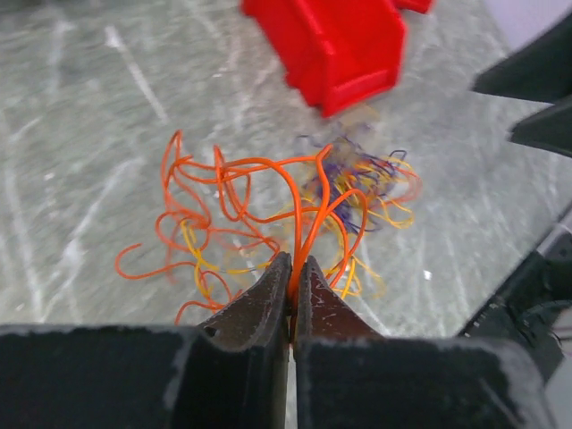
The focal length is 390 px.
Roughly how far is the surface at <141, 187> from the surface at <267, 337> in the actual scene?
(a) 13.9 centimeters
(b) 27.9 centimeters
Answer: b
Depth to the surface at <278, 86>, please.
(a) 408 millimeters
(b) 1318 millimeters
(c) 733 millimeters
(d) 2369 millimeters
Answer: a
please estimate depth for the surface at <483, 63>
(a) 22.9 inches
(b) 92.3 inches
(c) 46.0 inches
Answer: a
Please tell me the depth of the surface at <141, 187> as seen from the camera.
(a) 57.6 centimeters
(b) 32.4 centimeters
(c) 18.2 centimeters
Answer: b
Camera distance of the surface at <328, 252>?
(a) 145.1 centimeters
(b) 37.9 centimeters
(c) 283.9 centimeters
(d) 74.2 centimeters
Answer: b
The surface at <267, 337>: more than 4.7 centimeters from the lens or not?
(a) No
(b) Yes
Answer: b
